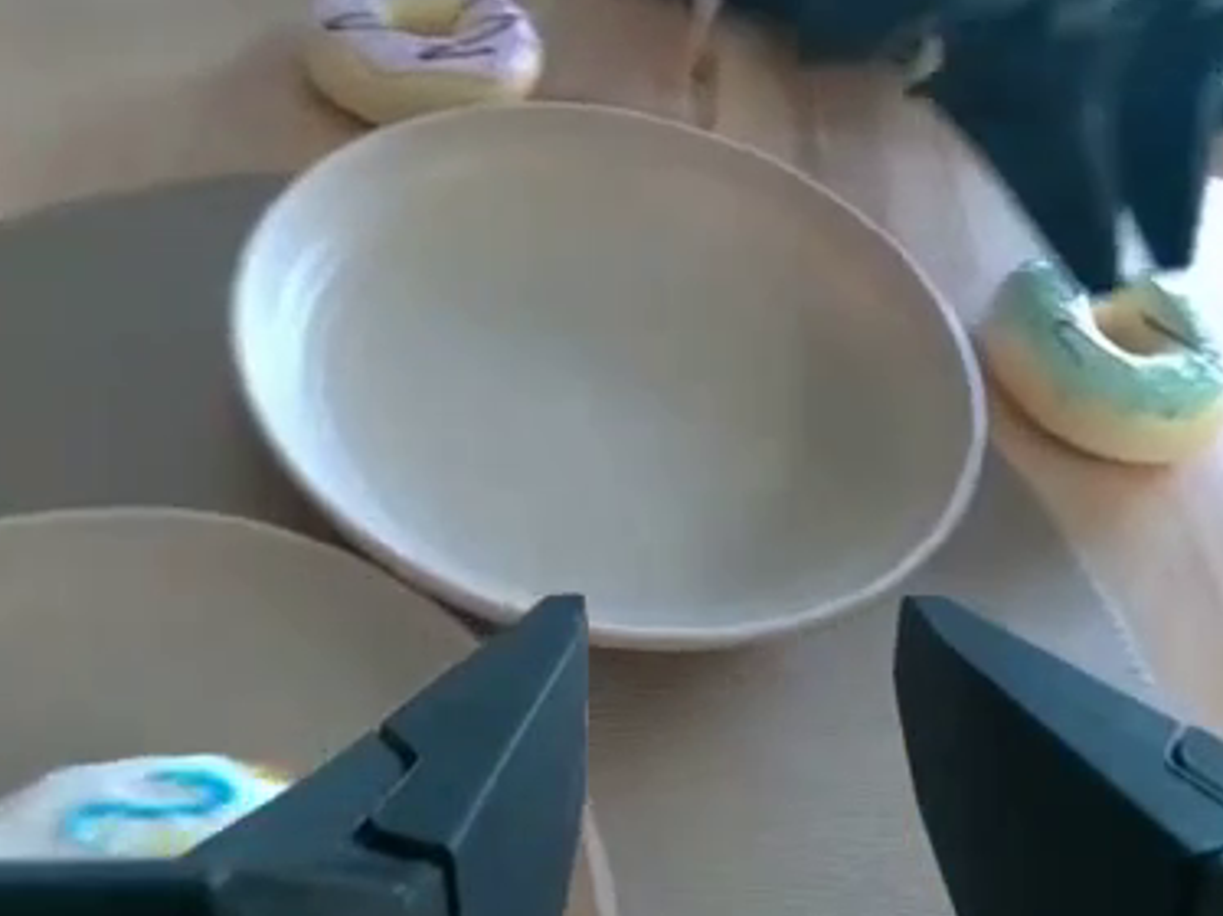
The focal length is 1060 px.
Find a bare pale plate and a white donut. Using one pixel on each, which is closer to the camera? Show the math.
Bare pale plate: pixel (609, 364), depth ~ 30.2 cm
White donut: pixel (426, 44), depth ~ 35.7 cm
Depths: 30.2 < 35.7
Answer: bare pale plate
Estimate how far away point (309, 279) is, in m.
0.27
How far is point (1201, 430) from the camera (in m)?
0.32
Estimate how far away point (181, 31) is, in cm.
37.6
